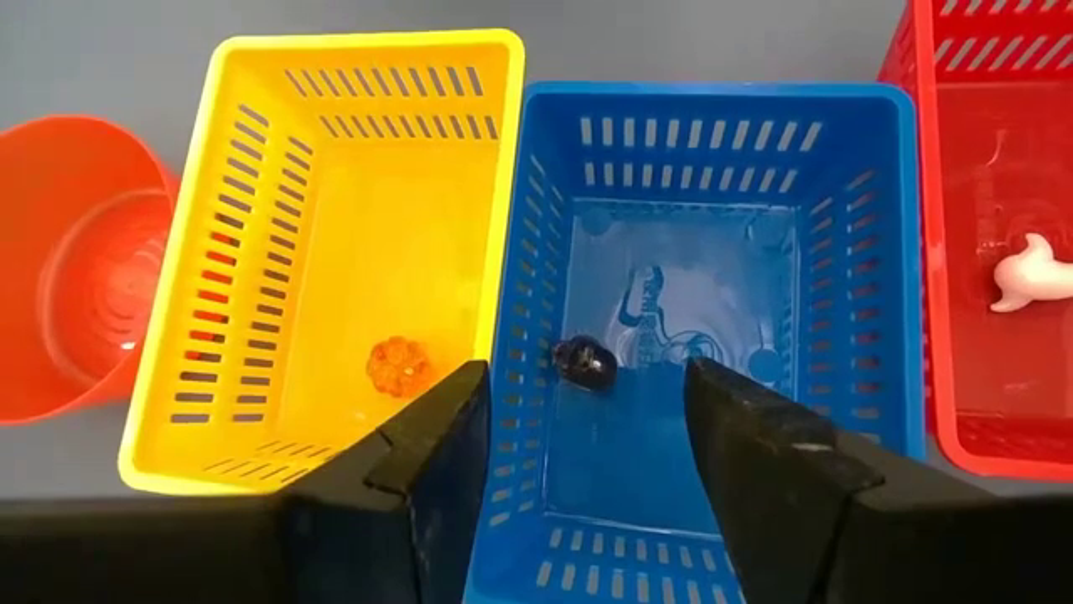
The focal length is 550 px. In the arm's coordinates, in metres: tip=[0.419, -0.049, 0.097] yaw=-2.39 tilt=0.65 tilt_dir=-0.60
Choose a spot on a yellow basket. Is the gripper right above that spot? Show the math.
Yellow basket: pixel (336, 252)
Where the gripper would land: (604, 422)
Offset right in the picture ≈ -0.109 m
Offset up in the picture ≈ 0.071 m
Picture right, in the arm's axes = (cos(yaw), sin(yaw)) = (cos(-2.39), sin(-2.39)) = (-0.731, -0.683)
Picture up, in the arm's axes = (-sin(yaw), cos(yaw)) = (0.683, -0.731)
Move = offset right · picture right + offset up · picture up = -0.109 · (-0.731, -0.683) + 0.071 · (0.683, -0.731) = (0.128, 0.023) m
Target = tip + move = (0.419, -0.049) + (0.128, 0.023) = (0.547, -0.026) m
Distance to move = √(0.128² + 0.023²) = 0.130 m
Lined up (within 0.02 m)? 0.130 ≥ 0.02, so no
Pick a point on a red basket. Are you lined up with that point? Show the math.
Red basket: pixel (1006, 386)
Where the gripper would land: (604, 422)
Offset right in the picture ≈ 0.133 m
Offset up in the picture ≈ 0.011 m
Picture right, in the arm's axes = (cos(yaw), sin(yaw)) = (cos(-2.39), sin(-2.39)) = (-0.731, -0.683)
Picture up, in the arm's axes = (-sin(yaw), cos(yaw)) = (0.683, -0.731)
Move = offset right · picture right + offset up · picture up = 0.133 · (-0.731, -0.683) + 0.011 · (0.683, -0.731) = (-0.090, -0.099) m
Target = tip + move = (0.419, -0.049) + (-0.090, -0.099) = (0.329, -0.148) m
Distance to move = √((-0.090)² + (-0.099)²) = 0.134 m
Lined up (within 0.02 m)? 0.134 ≥ 0.02, so no
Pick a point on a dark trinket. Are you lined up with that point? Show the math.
Dark trinket: pixel (585, 363)
Where the gripper would land: (604, 422)
Offset right in the picture ≈ -0.005 m
Offset up in the picture ≈ 0.020 m
Picture right, in the arm's axes = (cos(yaw), sin(yaw)) = (cos(-2.39), sin(-2.39)) = (-0.731, -0.683)
Picture up, in the arm's axes = (-sin(yaw), cos(yaw)) = (0.683, -0.731)
Move = offset right · picture right + offset up · picture up = -0.005 · (-0.731, -0.683) + 0.020 · (0.683, -0.731) = (0.017, -0.011) m
Target = tip + move = (0.419, -0.049) + (0.017, -0.011) = (0.436, -0.060) m
Distance to move = √(0.017² + (-0.011)²) = 0.02025 m
Lined up (within 0.02 m)? 0.02025 ≥ 0.02, so no
